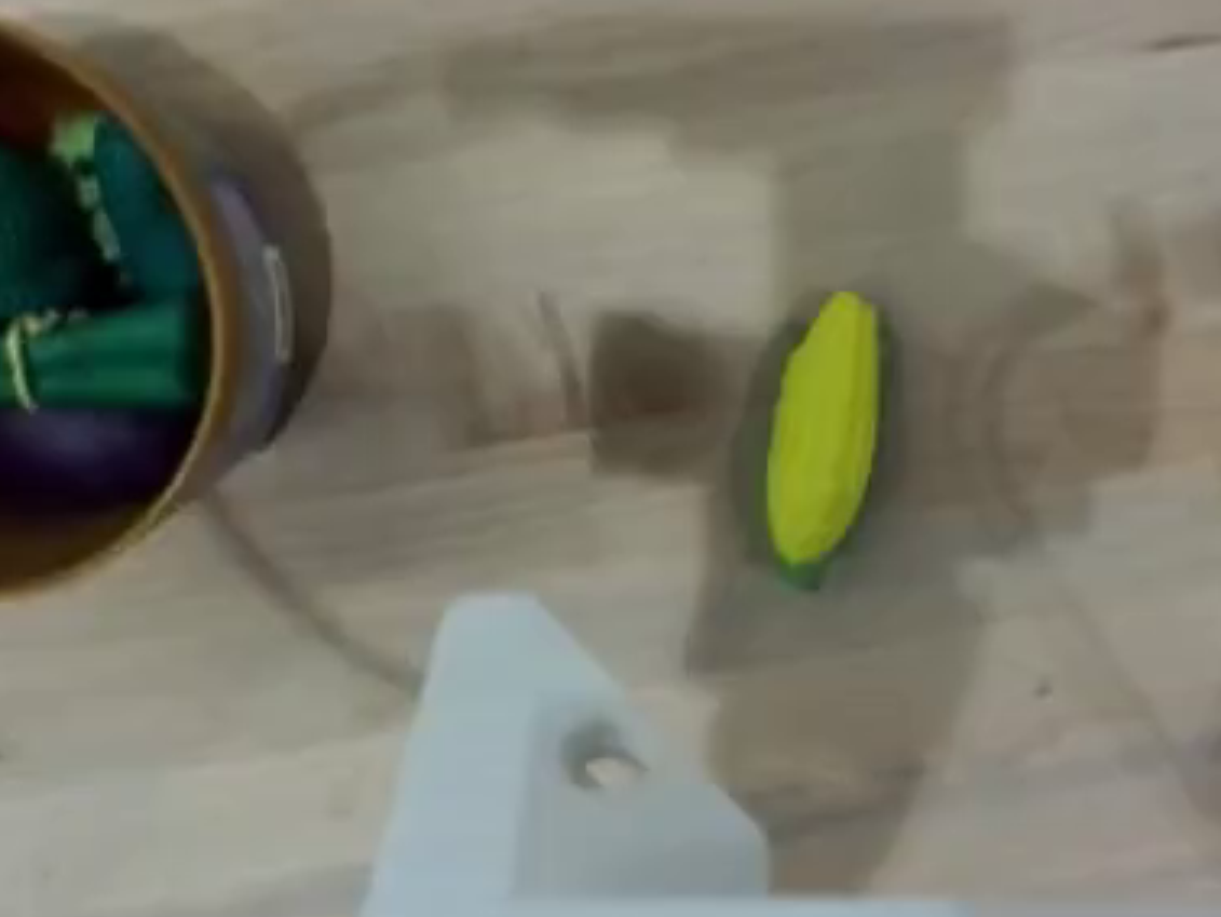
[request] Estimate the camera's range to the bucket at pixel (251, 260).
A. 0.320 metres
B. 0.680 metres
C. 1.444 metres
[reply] A.
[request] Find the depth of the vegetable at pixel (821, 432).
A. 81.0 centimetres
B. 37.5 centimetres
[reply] B.
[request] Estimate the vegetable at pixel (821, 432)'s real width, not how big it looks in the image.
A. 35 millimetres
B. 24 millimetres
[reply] A.
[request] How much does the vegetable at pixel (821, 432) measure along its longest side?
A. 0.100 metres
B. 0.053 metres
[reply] A.
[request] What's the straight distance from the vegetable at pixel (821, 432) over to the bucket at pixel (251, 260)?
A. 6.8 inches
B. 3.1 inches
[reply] A.
